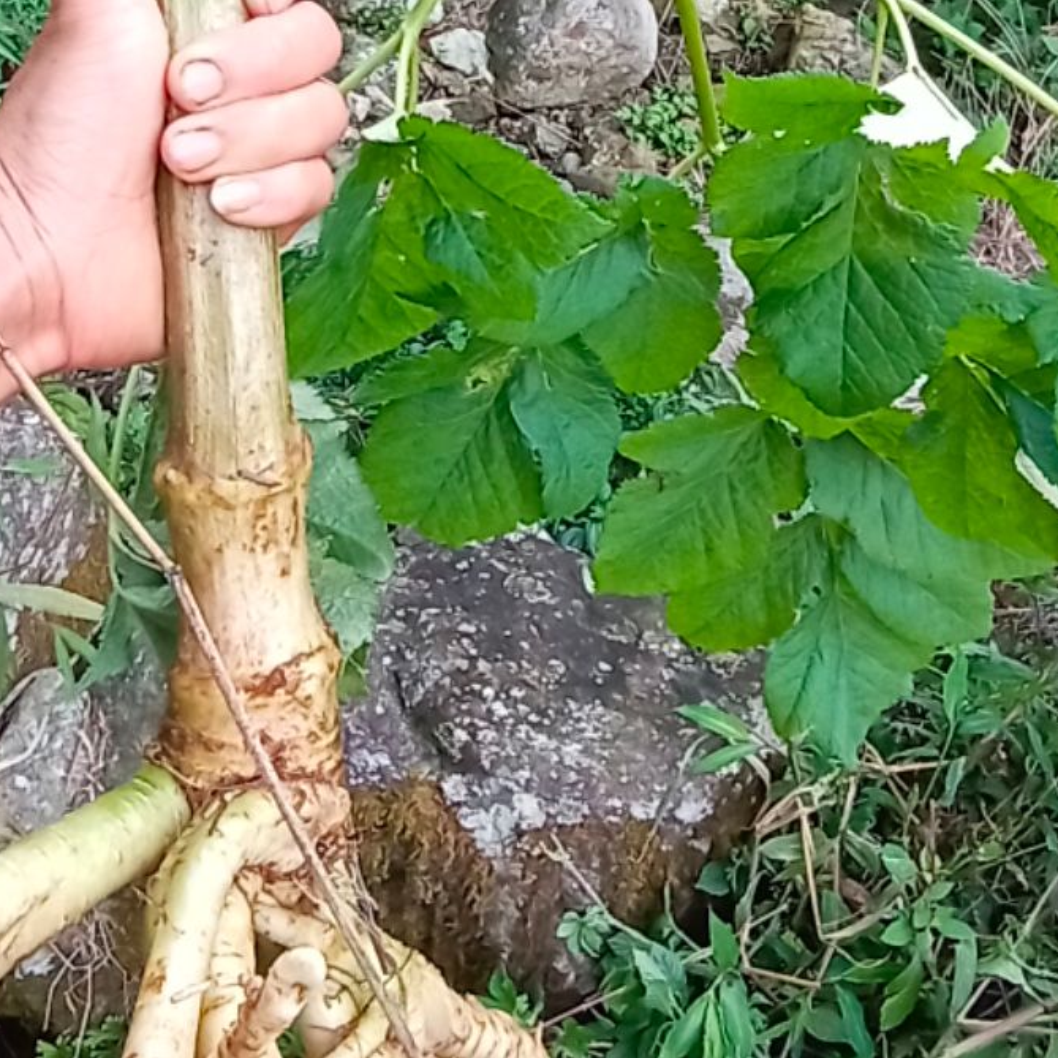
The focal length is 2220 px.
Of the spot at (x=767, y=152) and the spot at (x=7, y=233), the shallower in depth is the spot at (x=767, y=152).
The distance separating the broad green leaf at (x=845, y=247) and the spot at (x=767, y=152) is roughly 2.7 cm.
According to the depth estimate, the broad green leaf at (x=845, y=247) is 47.6 cm from the camera.
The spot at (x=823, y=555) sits 53.4 cm from the camera.
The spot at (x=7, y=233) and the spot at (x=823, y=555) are 22.7 cm apart.
